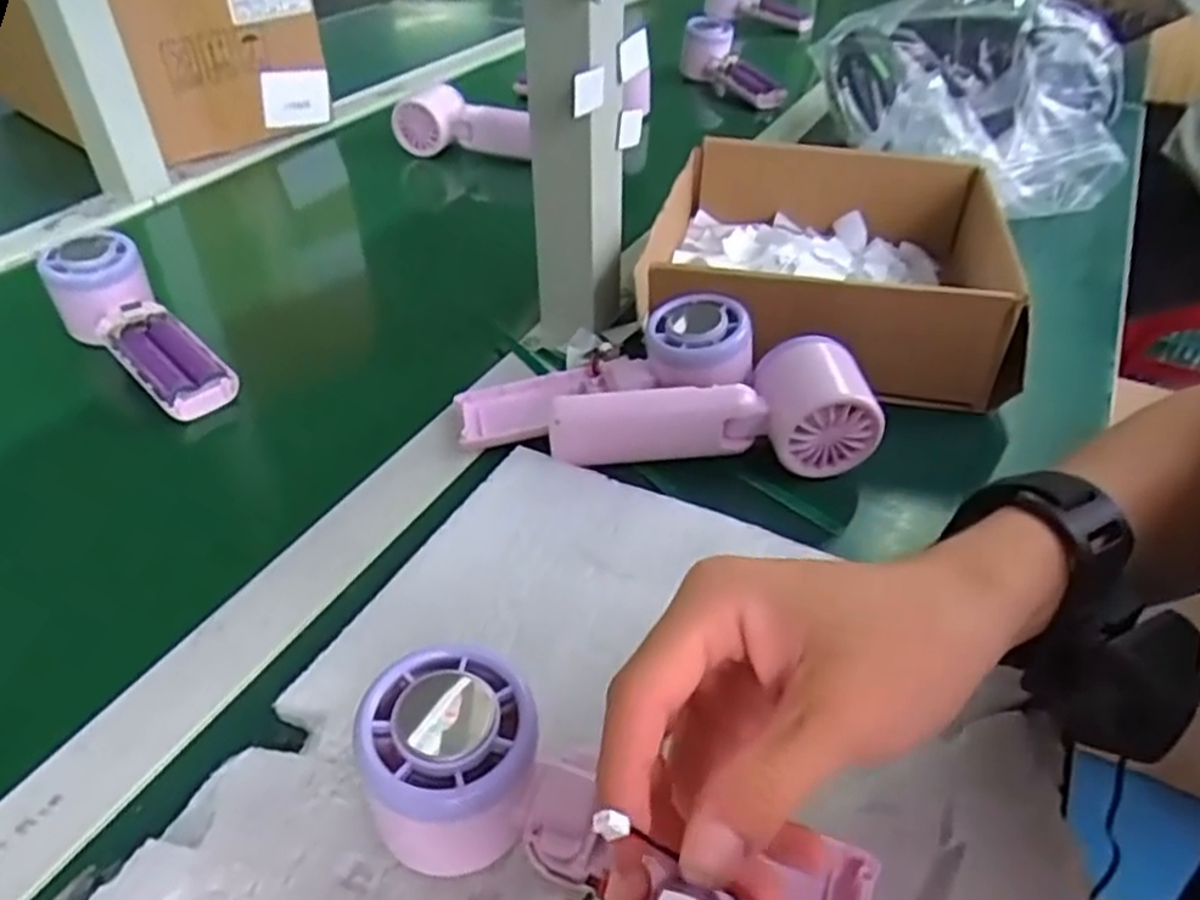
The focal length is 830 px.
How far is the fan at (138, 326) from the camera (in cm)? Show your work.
Edges: (65, 241), (202, 417)
True span ~ 13.9 cm
Apparent span = sqrt((202 - 65)**2 + (417 - 241)**2) = 223 px
Depth = focal length * true span / apparent span = 830 * 13.9 / 223 = 51.7 cm
